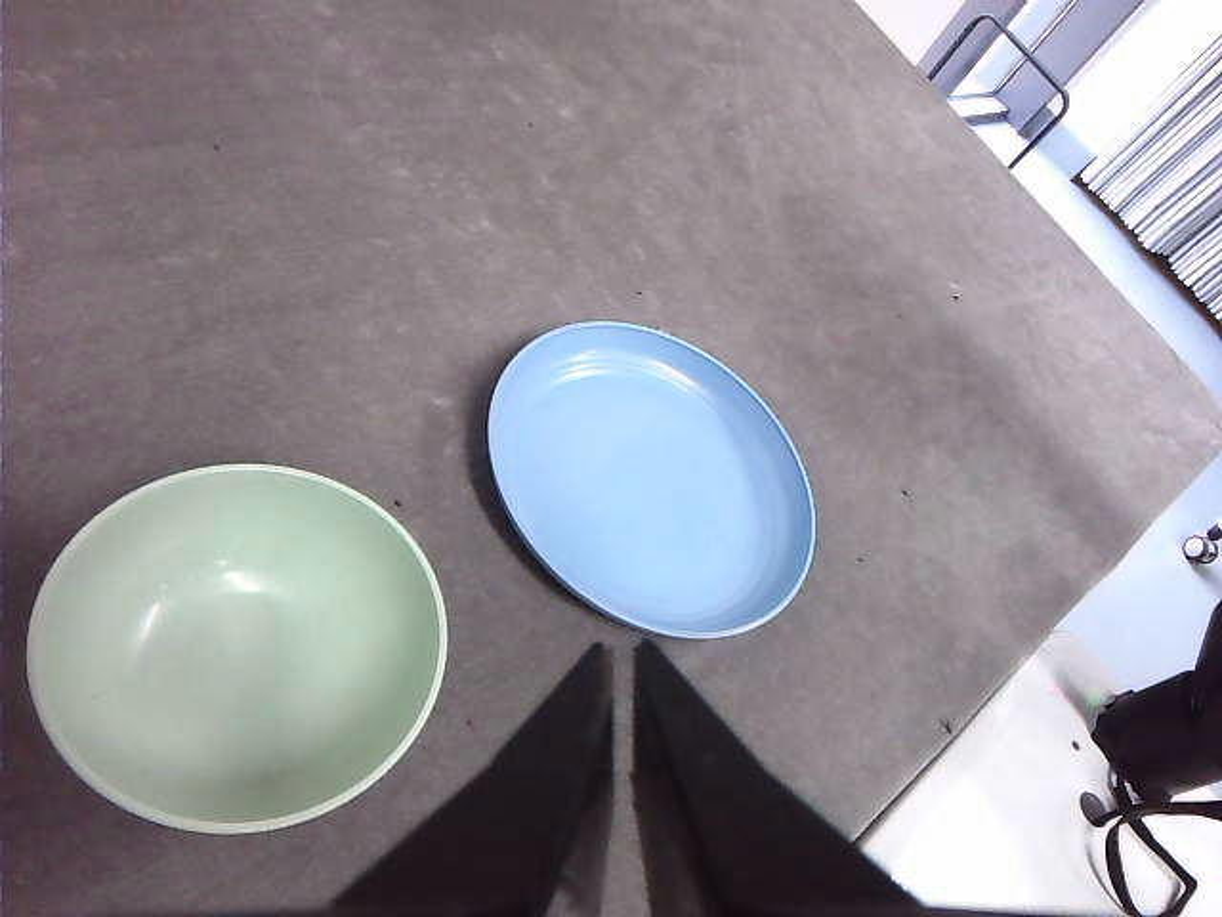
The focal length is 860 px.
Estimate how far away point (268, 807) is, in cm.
29.8
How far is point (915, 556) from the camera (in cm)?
56.1
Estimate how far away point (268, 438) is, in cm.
41.0
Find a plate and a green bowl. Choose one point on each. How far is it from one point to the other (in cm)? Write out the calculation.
Plate: pixel (652, 478), depth ≈ 49.2 cm
Green bowl: pixel (235, 658), depth ≈ 34.9 cm
Offset across the image ≈ 18.5 cm
Depth offset = 49.2 - 34.9 = 14.3 cm
Distance = sqrt(offset across the image^2 + depth offset^2) = sqrt(18.5^2 + 14.3^2) = 23.4 cm
